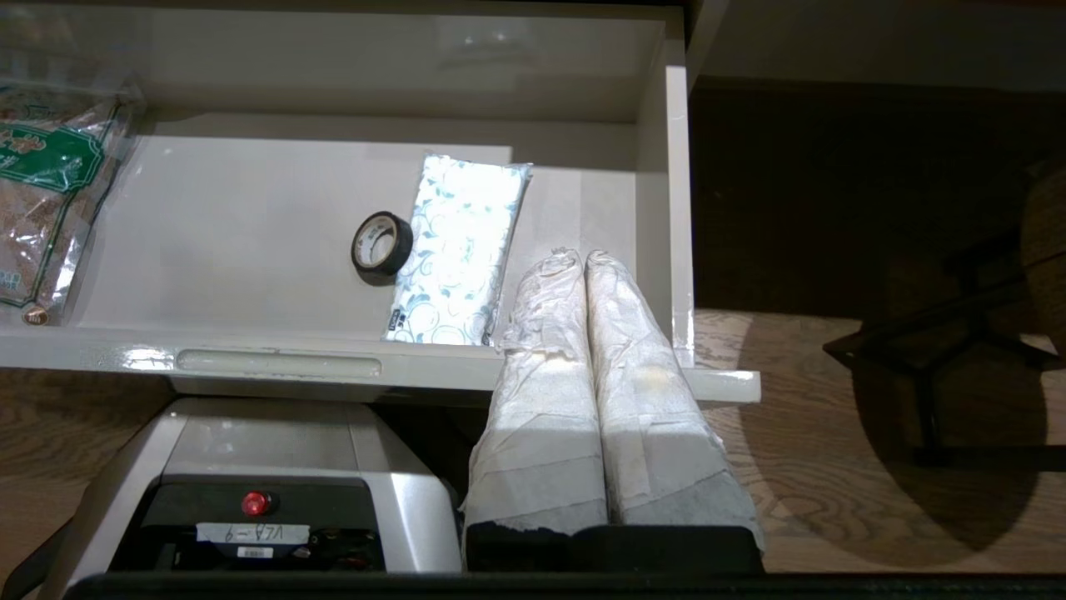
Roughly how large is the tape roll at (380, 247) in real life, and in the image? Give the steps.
Actual size ~ 7.1 cm
Edges: (362, 278), (399, 216)
Apparent size = sqrt((399 - 362)**2 + (278 - 216)**2) = 72 px
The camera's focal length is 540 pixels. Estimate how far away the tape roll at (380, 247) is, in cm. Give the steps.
Depth = focal length * actual size / apparent size = 540 * 7.1 / 72 = 53.2 cm
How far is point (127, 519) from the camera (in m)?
0.601
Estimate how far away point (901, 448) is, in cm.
86.3
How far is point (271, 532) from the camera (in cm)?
60.8
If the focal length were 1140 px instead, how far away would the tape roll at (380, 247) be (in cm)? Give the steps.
Depth = focal length * actual size / apparent size = 1140 * 7.1 / 72 = 112.4 cm
